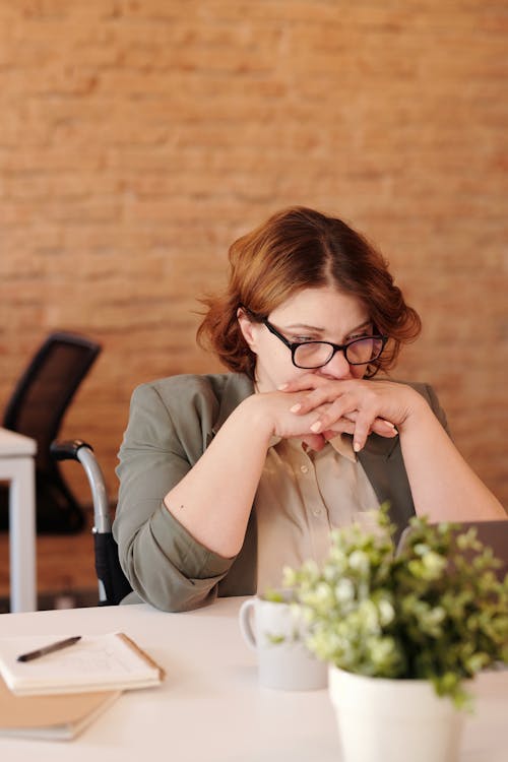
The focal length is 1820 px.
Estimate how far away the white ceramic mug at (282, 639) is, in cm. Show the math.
Opposite edges: (266, 600), (299, 691)
Physical size across the line of sight ~ 12.4 cm
Size in pixels = sqrt((299 - 266)**2 + (691 - 600)**2) = 97 px
Depth = focal length * physical size / size in pixels = 1820 * 12.4 / 97 = 232.7 cm
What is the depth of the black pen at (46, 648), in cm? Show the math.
Opposite edges: (17, 661), (81, 637)
Physical size across the line of sight ~ 9.1 cm
Size in pixels = sqrt((81 - 17)**2 + (661 - 637)**2) = 68 px
Depth = focal length * physical size / size in pixels = 1820 * 9.1 / 68 = 243.6 cm
